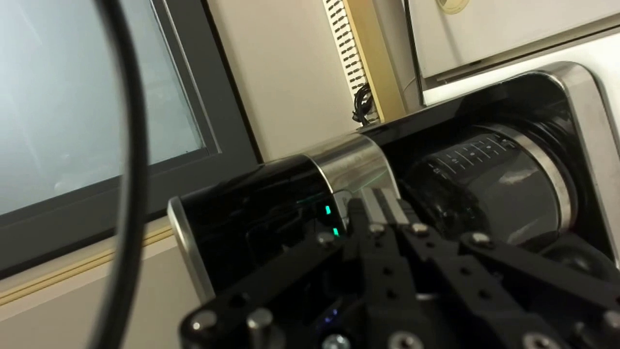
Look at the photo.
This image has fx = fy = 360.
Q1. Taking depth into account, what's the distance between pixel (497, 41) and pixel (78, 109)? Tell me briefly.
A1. Roughly 629 mm in a straight line.

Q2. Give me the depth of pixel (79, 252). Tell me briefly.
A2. 525 mm from the camera.

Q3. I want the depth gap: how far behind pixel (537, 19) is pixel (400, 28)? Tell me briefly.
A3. 192 mm farther.

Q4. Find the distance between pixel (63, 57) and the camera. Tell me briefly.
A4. Somewhere near 568 mm.

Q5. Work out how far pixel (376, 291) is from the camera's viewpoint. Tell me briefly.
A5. Close to 91 mm.

